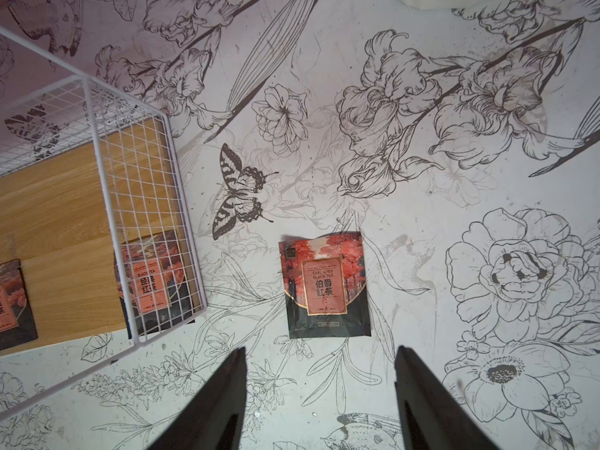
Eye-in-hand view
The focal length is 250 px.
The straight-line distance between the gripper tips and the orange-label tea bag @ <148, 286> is 23.7 centimeters.
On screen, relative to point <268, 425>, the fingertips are higher.
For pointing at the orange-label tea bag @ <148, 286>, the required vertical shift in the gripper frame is down.
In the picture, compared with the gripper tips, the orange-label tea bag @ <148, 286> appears higher.
